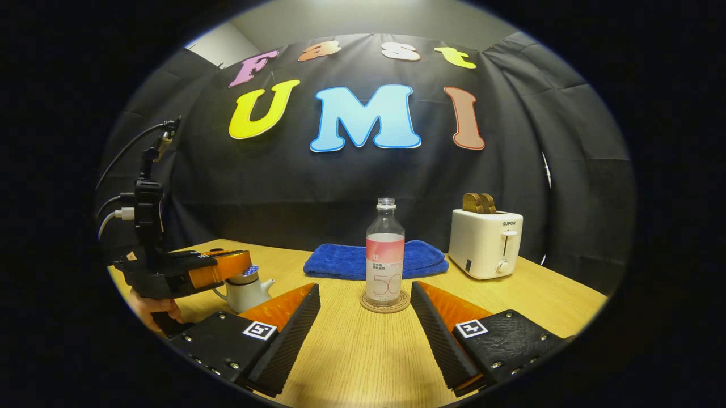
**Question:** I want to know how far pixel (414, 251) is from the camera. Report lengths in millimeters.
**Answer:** 467 millimetres

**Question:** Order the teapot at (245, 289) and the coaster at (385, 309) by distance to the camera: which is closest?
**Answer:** The teapot

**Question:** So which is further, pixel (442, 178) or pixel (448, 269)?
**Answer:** Pixel (442, 178)

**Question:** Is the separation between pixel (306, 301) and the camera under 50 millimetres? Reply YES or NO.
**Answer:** NO

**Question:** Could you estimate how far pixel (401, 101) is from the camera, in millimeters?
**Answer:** 537 millimetres

